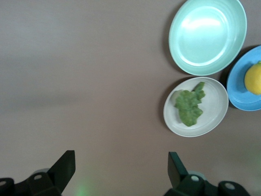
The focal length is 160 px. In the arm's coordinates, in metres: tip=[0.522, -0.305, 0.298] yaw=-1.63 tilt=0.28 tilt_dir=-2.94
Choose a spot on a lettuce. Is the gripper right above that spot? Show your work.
Lettuce: pixel (189, 104)
Going straight down, the gripper lands at: (119, 84)
Error right in the picture ≈ 0.192 m
Error up in the picture ≈ -0.056 m
Picture right, in the arm's axes = (cos(yaw), sin(yaw)) = (cos(-1.63), sin(-1.63)) = (-0.059, -0.998)
Picture up, in the arm's axes = (-sin(yaw), cos(yaw)) = (0.998, -0.059)
Move = error right × picture right + error up × picture up = 0.192 × (-0.059, -0.998) + (-0.056) × (0.998, -0.059) = (-0.067, -0.188) m
New position = tip + move = (0.522, -0.305) + (-0.067, -0.188) = (0.455, -0.493) m
Length of the move = √((-0.067)² + (-0.188)²) = 0.200 m
Lined up (within 0.02 m)? 0.200 ≥ 0.02, so no
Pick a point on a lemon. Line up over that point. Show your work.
Lemon: pixel (253, 77)
Going straight down, the gripper lands at: (119, 84)
Error right in the picture ≈ 0.359 m
Error up in the picture ≈ 0.017 m
Picture right, in the arm's axes = (cos(yaw), sin(yaw)) = (cos(-1.63), sin(-1.63)) = (-0.059, -0.998)
Picture up, in the arm's axes = (-sin(yaw), cos(yaw)) = (0.998, -0.059)
Move = error right × picture right + error up × picture up = 0.359 × (-0.059, -0.998) + 0.017 × (0.998, -0.059) = (-0.004, -0.359) m
New position = tip + move = (0.522, -0.305) + (-0.004, -0.359) = (0.518, -0.664) m
Length of the move = √((-0.004)² + (-0.359)²) = 0.359 m
Lined up to begin with (within 0.02 m)? 0.359 ≥ 0.02, so no
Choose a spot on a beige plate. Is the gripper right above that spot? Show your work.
Beige plate: pixel (213, 114)
Going straight down, the gripper lands at: (119, 84)
Error right in the picture ≈ 0.292 m
Error up in the picture ≈ -0.106 m
Picture right, in the arm's axes = (cos(yaw), sin(yaw)) = (cos(-1.63), sin(-1.63)) = (-0.059, -0.998)
Picture up, in the arm's axes = (-sin(yaw), cos(yaw)) = (0.998, -0.059)
Move = error right × picture right + error up × picture up = 0.292 × (-0.059, -0.998) + (-0.106) × (0.998, -0.059) = (-0.123, -0.285) m
New position = tip + move = (0.522, -0.305) + (-0.123, -0.285) = (0.399, -0.590) m
Length of the move = √((-0.123)² + (-0.285)²) = 0.310 m
Lined up (within 0.02 m)? 0.310 ≥ 0.02, so no
